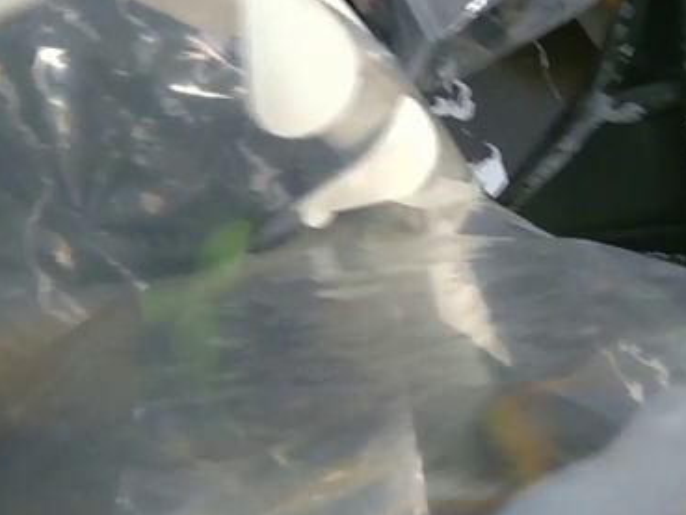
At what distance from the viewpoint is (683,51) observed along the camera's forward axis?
15.6 cm

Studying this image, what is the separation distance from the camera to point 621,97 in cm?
16.6

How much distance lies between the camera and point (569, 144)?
176 mm

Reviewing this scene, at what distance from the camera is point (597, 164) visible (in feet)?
0.580

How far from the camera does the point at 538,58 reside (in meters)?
0.285

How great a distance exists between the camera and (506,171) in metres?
0.268

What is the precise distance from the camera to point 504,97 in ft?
0.896

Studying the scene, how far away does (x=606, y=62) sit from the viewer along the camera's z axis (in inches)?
6.43
